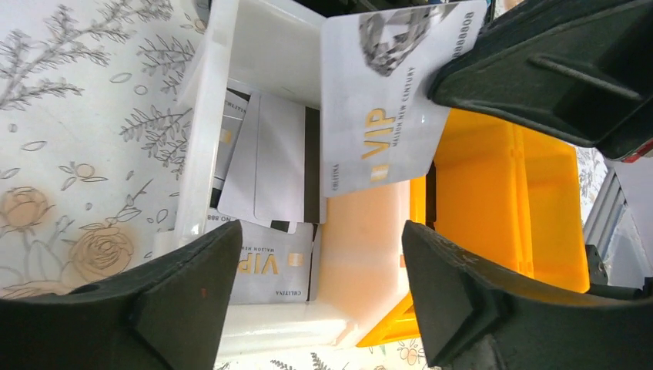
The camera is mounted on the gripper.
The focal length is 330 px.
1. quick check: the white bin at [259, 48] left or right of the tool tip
Should be left.
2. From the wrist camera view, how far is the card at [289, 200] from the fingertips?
It's 0.080 m.
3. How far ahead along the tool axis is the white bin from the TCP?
Around 0.097 m forward.
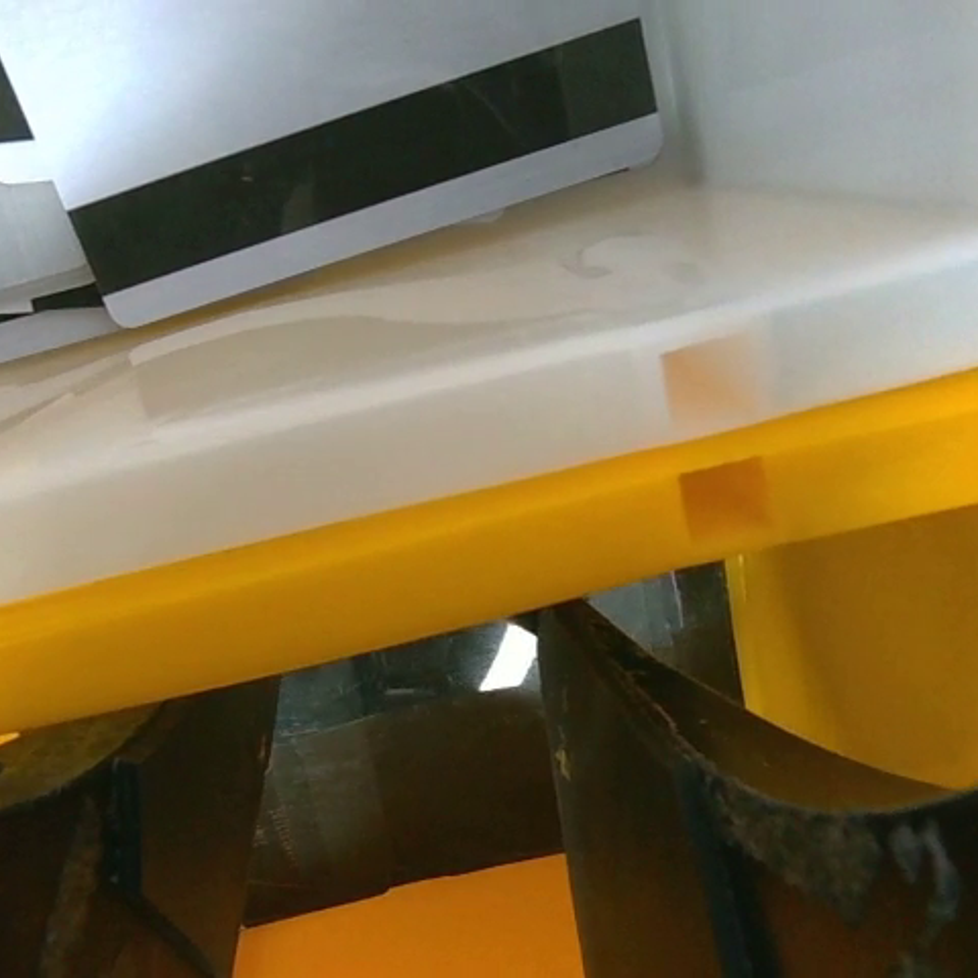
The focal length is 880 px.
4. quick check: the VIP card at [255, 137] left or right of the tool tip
Should be left.
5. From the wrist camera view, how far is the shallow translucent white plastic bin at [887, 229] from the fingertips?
It's 0.096 m.
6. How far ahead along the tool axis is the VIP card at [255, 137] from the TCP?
Around 0.038 m forward.
